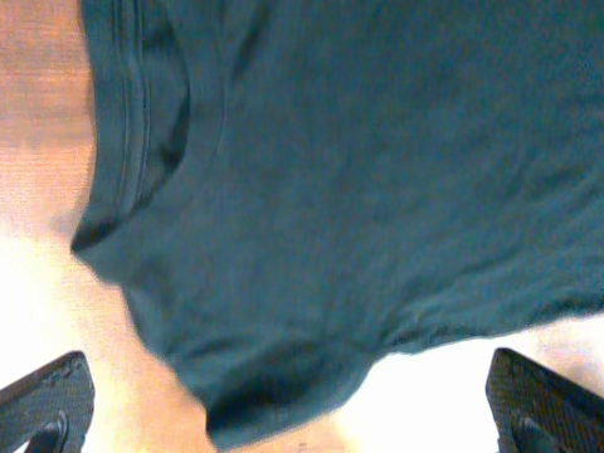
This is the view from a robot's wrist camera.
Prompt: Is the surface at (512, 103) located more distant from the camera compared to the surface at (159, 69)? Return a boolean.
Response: true

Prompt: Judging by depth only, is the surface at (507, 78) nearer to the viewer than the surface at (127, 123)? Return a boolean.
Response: false

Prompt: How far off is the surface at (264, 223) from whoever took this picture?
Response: around 0.240 m

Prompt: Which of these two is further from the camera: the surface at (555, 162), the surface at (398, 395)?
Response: the surface at (398, 395)

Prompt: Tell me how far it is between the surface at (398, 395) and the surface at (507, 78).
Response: around 0.247 m

